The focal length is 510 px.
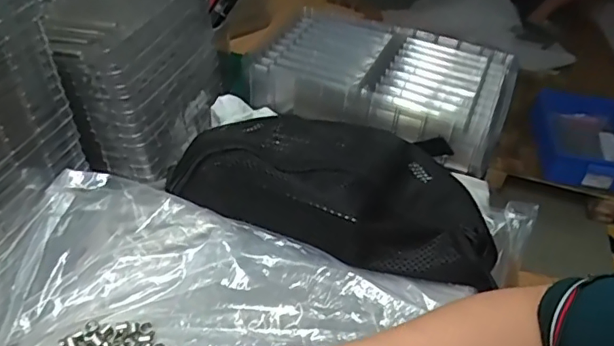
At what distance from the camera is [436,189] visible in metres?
0.46

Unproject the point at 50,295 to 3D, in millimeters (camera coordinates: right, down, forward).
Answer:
(-190, 91, 381)

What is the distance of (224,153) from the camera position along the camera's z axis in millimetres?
433

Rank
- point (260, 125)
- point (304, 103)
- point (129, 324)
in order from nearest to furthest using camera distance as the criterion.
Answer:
1. point (129, 324)
2. point (260, 125)
3. point (304, 103)

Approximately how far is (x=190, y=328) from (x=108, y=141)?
0.602ft

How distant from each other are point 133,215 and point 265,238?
0.394ft

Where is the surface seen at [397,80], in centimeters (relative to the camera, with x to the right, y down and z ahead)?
(9.8, -10.1, 55.9)

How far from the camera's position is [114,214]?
46.2 cm

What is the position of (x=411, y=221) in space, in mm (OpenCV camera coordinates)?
(87, 40, 429)

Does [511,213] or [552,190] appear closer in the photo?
[511,213]

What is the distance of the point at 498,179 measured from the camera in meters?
1.57

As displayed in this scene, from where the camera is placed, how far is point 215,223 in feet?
1.49

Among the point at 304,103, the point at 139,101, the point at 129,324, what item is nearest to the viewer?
the point at 129,324

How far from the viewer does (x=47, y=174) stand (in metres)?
0.41

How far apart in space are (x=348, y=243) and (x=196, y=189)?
14.3 centimetres

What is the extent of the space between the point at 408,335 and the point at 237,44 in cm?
67.5

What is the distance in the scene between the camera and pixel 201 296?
0.41 m

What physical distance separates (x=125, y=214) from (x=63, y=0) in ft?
0.72

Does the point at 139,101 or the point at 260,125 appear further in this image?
the point at 260,125

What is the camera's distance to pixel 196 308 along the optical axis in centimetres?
40.0

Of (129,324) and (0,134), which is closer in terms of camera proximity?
(0,134)

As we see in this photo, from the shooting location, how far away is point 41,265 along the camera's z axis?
1.262 ft

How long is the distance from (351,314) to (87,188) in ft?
0.74
